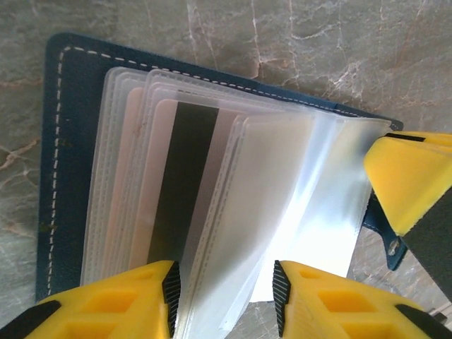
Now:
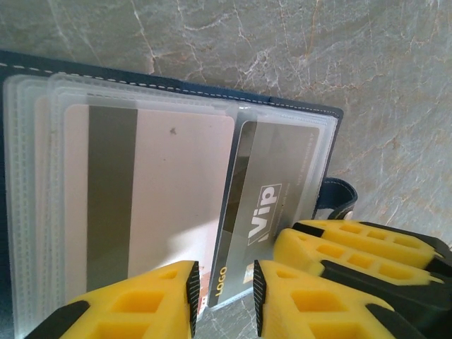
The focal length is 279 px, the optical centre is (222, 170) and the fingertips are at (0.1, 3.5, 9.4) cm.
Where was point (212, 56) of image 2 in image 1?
[309, 65]
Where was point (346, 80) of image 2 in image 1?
[426, 97]
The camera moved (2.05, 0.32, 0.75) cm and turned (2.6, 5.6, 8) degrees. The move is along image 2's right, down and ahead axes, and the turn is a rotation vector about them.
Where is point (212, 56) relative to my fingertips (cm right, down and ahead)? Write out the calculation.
Same point in image 1: (309, 65)
Lens distortion: small
Corrected for the turn = (309, 65) rotated by (-2.6, -5.6, -8) degrees = (265, 73)
Disparity in x = 265 - 212 = 53 px
Pixels from centre = 265 - 222 = 43 px
Depth = (focal length * move right - pixels from centre * move ahead) / disparity = (279 * 2.05 - 43 * 0.75) / 53 = (571.95 - 32.25) / 53 = 539.7 / 53 = 10.2 cm
Right of the camera = (x - centre x) * depth / focal length = (212 - 222) * 10.2 / 279 = -0.4 cm
Down from the camera = (y - centre y) * depth / focal length = (56 - 170) * 10.2 / 279 = -4.2 cm
From the fingertips = (right, down, depth) - fingertips = (-0.4, -4.2, 10.2) - (0.1, 3.5, 9.4) = (-0.5, -7.7, 0.8) cm
Between the fingers? no
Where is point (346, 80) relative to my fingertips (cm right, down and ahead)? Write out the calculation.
Same point in image 1: (426, 97)
Lens distortion: small
Corrected for the turn = (426, 97) rotated by (-2.6, -5.6, -8) degrees = (375, 91)
Disparity in x = 375 - 346 = 29 px
Pixels from centre = 375 - 222 = 153 px
Depth = (focal length * move right - pixels from centre * move ahead) / disparity = (279 * 2.05 - 153 * 0.75) / 29 = (571.95 - 114.75) / 29 = 457.2 / 29 = 15.8 cm
Right of the camera = (x - centre x) * depth / focal length = (346 - 222) * 15.8 / 279 = 7.0 cm
Down from the camera = (y - centre y) * depth / focal length = (80 - 170) * 15.8 / 279 = -5.1 cm
From the fingertips = (right, down, depth) - fingertips = (7.0, -5.1, 15.8) - (0.1, 3.5, 9.4) = (6.9, -8.6, 6.4) cm
Between the fingers? no
